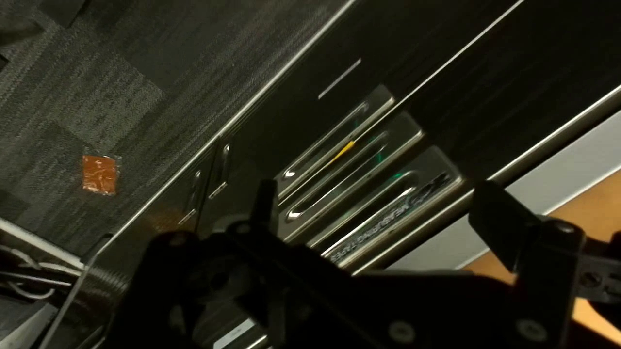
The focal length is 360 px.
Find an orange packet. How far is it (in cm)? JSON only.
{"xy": [99, 174], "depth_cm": 128.0}
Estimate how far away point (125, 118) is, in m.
1.190
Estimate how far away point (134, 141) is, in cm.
123.2
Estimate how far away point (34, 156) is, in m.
1.228
